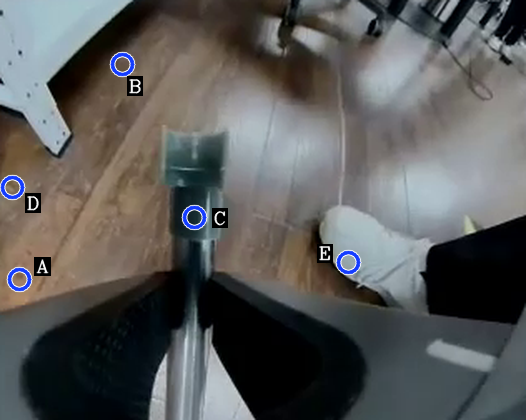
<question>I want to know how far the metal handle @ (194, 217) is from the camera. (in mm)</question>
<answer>99 millimetres.</answer>
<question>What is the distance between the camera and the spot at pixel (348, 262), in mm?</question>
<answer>398 millimetres.</answer>
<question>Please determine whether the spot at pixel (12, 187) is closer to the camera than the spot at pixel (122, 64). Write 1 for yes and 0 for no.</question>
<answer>1</answer>
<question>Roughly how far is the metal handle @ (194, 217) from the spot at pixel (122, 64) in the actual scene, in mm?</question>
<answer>572 millimetres.</answer>
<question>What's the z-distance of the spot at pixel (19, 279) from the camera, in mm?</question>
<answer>275 millimetres.</answer>
